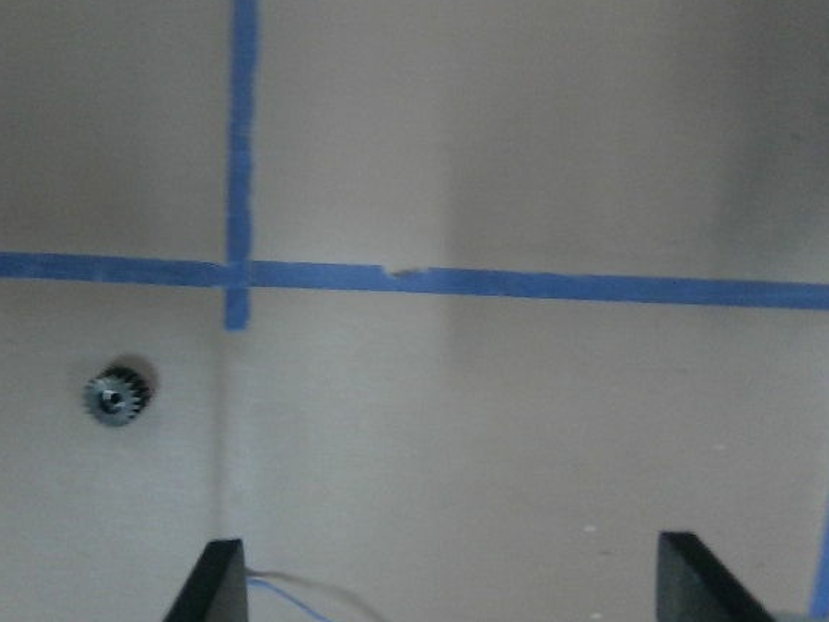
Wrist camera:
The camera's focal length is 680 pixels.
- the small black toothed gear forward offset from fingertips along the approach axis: 12.6cm.
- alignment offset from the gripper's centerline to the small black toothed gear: Left 12.9cm / up 0.7cm.
